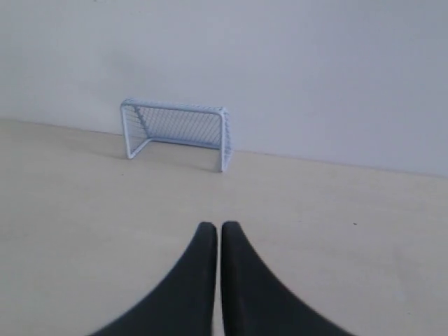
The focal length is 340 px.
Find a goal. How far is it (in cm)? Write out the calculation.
Position in the image: (190, 125)
Edges: (123, 130), (230, 140)
Size in the image = sqrt((230 - 123)**2 + (140 - 130)**2) = 107 px
Physical size ~ 20.6 cm
Depth = focal length * physical size / size in the image = 340 * 20.6 / 107 = 65.5 cm
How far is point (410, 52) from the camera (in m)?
0.545
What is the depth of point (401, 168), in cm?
64.9
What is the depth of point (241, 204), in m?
0.569
